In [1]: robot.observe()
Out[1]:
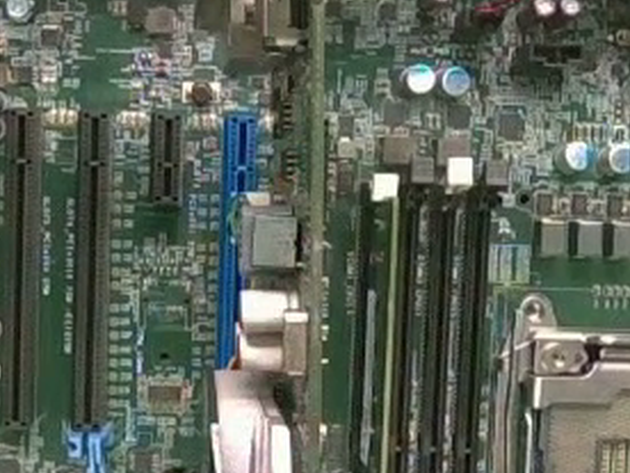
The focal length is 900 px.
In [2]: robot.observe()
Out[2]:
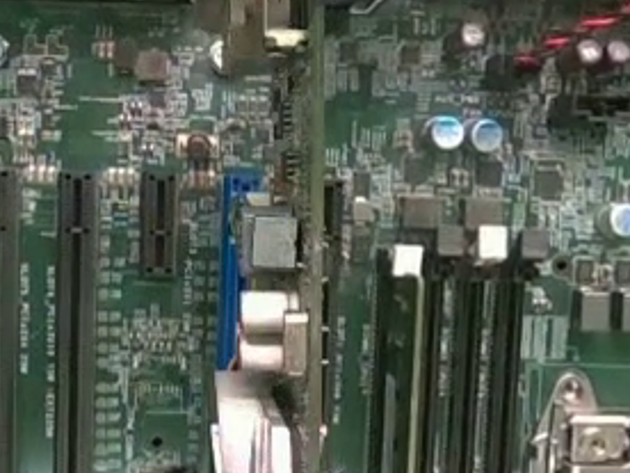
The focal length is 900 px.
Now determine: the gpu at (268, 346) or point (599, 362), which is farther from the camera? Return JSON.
{"answer": "point (599, 362)"}
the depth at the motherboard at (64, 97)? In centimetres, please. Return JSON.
{"answer_cm": 21.8}
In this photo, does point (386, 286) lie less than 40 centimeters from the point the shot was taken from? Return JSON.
{"answer": true}
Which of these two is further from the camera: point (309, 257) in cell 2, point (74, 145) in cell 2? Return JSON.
{"answer": "point (74, 145) in cell 2"}
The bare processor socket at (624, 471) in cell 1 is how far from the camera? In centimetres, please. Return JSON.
{"answer_cm": 27.2}
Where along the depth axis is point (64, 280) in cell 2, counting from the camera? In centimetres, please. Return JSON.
{"answer_cm": 22.0}
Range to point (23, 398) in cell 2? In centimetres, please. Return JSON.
{"answer_cm": 22.1}
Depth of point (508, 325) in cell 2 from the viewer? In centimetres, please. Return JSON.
{"answer_cm": 23.5}
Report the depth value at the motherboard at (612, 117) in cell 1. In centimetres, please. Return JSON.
{"answer_cm": 27.0}
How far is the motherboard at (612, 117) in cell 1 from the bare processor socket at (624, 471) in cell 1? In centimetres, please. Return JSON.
{"answer_cm": 10.2}
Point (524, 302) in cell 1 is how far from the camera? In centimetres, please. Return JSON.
{"answer_cm": 26.7}
